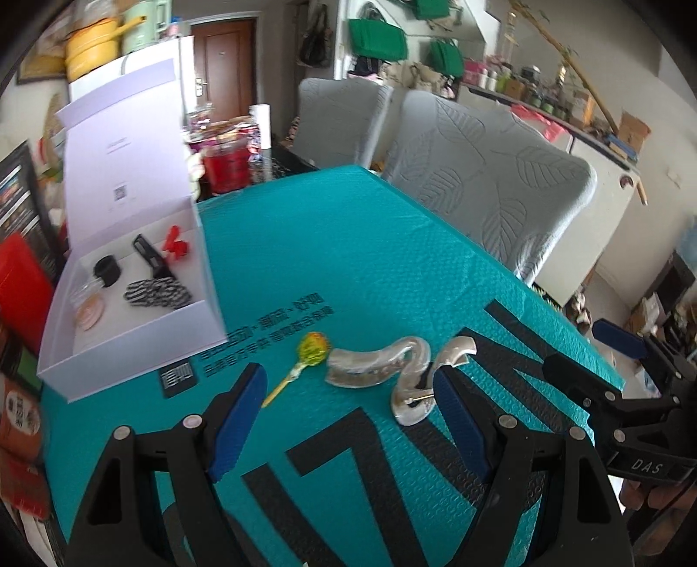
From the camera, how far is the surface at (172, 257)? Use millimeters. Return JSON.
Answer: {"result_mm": 295}
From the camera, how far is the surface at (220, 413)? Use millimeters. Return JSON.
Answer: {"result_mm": 76}
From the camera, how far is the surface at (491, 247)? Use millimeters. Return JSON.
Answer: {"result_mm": 440}
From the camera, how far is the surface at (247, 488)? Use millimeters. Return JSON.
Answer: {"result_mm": 145}
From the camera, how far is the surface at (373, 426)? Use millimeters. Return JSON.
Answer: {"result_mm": 187}
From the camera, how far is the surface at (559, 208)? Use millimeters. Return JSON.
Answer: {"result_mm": 333}
